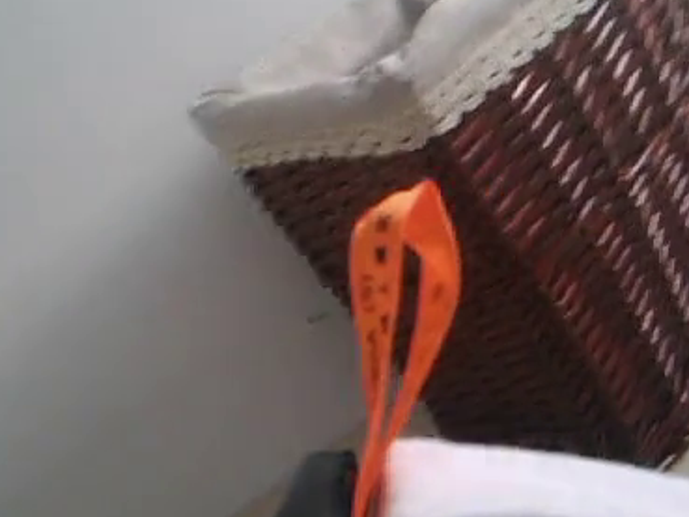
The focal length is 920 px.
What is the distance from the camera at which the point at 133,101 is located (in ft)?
2.411

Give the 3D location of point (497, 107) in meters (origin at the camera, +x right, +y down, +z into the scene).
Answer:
(0.084, -0.083, 0.503)

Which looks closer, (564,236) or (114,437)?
(564,236)

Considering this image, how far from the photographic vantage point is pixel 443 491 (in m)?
0.102

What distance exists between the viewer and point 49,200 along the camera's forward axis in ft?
2.401

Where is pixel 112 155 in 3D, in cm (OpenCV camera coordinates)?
(-18.5, -8.2, 74.1)

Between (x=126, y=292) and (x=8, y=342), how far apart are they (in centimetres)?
9.9

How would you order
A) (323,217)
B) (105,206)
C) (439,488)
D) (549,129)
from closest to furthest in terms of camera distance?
(439,488)
(549,129)
(323,217)
(105,206)

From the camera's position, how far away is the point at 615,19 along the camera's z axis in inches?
21.46

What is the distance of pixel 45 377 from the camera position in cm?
76.7

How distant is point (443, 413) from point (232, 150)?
0.916 ft

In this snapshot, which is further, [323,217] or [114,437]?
[114,437]

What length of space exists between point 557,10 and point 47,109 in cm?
40.0

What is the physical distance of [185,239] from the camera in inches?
30.67

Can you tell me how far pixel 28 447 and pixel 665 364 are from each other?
515 mm

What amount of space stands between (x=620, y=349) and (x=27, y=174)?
1.513ft

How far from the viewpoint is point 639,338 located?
2.005 feet

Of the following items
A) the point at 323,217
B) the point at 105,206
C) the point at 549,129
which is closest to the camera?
the point at 549,129

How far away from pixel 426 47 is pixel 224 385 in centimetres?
44.8

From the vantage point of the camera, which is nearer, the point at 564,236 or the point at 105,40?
the point at 564,236

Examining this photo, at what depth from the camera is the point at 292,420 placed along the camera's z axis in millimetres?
863

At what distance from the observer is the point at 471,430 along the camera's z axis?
0.744 m

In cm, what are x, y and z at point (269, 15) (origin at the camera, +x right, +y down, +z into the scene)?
(-6.1, -19.8, 75.6)
